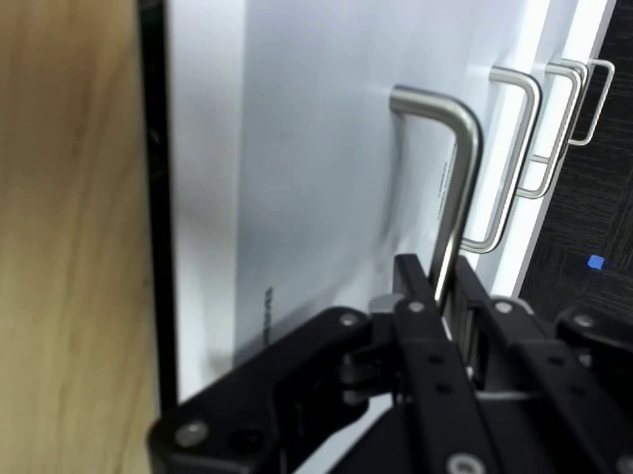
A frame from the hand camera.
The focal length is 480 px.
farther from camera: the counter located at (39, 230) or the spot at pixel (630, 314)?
The spot at pixel (630, 314).

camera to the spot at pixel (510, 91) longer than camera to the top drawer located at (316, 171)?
Yes.

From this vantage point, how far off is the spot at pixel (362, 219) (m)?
0.156 metres.

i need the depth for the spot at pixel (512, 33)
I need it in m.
0.274 metres.

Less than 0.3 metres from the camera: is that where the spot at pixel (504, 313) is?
Yes.

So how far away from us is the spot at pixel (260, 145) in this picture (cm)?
9.9 centimetres.

